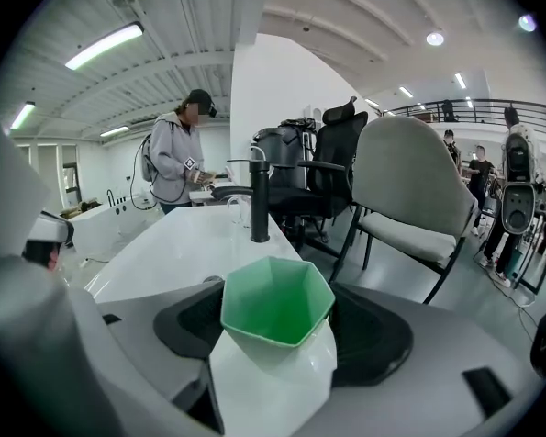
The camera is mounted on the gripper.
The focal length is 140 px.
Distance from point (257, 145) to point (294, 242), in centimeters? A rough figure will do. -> About 115 cm.
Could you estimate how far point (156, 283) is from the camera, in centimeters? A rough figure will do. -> About 19 cm.
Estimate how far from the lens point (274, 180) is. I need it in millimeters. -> About 1237 mm.
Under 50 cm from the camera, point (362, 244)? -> No.
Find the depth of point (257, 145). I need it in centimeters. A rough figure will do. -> About 146 cm.
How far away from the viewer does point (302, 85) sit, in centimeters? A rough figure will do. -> About 195 cm.
